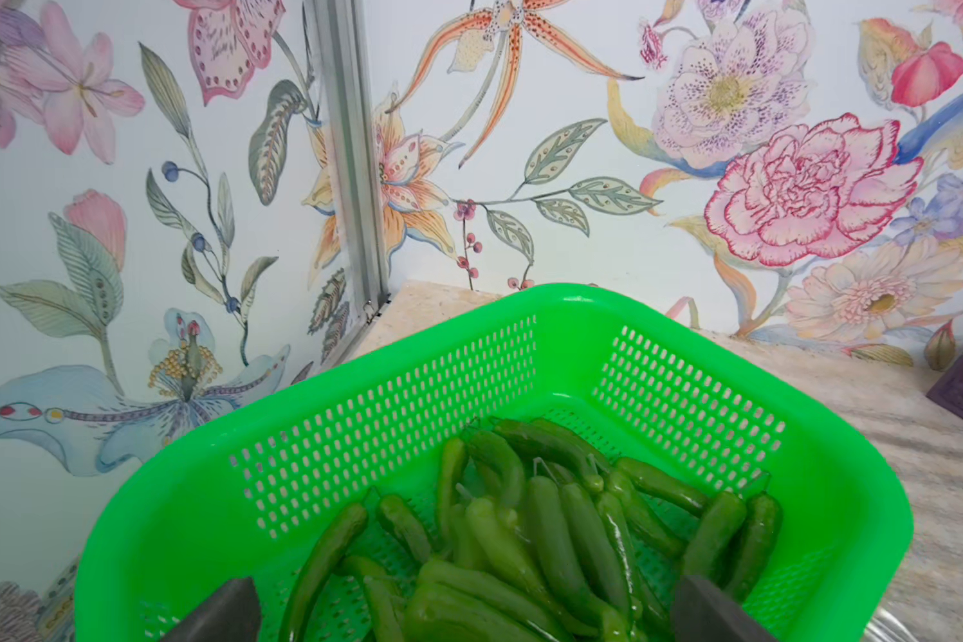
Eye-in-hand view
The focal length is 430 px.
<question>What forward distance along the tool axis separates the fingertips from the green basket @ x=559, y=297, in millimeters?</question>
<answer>284 millimeters</answer>
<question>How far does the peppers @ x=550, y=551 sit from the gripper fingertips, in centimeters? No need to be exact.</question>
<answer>14 centimeters</answer>
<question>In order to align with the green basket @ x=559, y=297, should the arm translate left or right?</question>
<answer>Right</answer>
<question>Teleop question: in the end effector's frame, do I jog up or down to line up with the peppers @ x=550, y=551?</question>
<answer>Down</answer>
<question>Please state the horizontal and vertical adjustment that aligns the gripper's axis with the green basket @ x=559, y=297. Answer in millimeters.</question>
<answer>Right: 77 millimeters; down: 32 millimeters</answer>
